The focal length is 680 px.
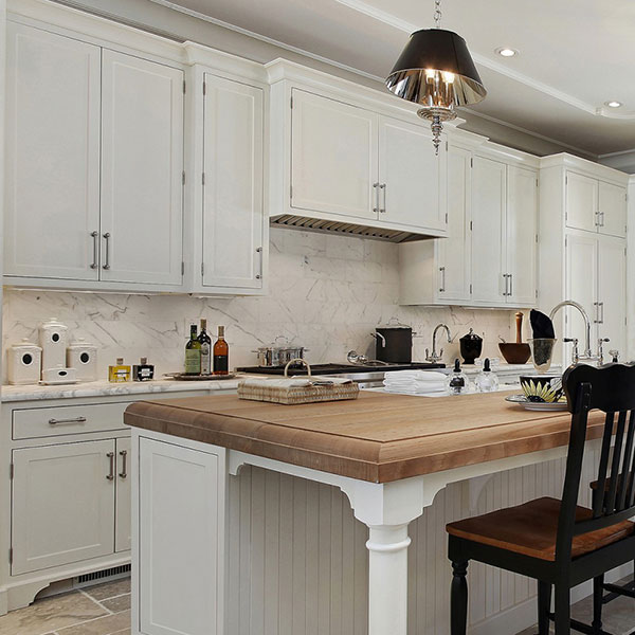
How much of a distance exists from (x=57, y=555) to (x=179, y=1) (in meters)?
2.87

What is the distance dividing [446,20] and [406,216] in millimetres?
1210

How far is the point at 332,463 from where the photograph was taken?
1.44 meters

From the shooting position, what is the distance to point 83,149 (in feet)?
10.6

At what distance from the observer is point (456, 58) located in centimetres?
231

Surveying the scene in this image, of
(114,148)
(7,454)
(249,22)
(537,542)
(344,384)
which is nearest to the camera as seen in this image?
(537,542)

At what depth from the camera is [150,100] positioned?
3.45 m

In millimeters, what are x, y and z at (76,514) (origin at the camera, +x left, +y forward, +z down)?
(1057, 2996, 867)

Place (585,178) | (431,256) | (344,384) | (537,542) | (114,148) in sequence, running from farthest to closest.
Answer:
(585,178) → (431,256) → (114,148) → (344,384) → (537,542)

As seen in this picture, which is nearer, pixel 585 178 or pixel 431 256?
pixel 431 256

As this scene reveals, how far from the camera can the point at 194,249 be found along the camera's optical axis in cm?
355

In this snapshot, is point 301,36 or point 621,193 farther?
point 621,193

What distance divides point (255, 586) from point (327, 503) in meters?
0.31

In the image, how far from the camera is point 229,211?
147 inches

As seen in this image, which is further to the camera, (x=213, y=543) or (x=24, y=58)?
(x=24, y=58)

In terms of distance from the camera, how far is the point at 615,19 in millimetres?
3934

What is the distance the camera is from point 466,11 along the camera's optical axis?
3.86 meters

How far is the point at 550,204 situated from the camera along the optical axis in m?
5.80

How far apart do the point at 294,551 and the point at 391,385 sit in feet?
2.93

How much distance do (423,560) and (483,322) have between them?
12.5ft

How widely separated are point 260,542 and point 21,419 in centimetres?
147

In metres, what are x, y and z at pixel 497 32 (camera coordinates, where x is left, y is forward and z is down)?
(-1.09, 4.12, -1.72)

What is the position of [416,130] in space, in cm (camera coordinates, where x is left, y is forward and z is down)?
(-67, 462, -126)
